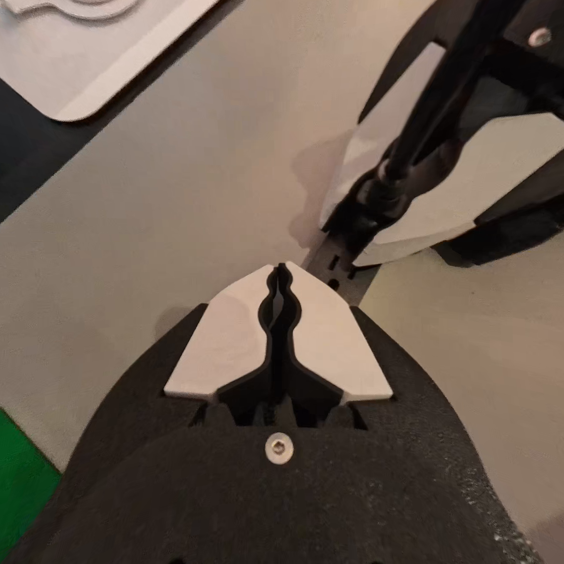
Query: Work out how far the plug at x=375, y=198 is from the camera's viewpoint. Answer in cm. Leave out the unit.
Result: 11.0
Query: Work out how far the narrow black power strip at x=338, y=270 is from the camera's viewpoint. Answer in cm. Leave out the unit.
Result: 15.3
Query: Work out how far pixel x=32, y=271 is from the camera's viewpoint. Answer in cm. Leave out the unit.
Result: 16.6
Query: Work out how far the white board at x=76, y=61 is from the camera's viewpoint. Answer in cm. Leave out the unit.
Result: 18.5
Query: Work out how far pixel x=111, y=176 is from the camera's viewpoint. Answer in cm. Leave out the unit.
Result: 17.7
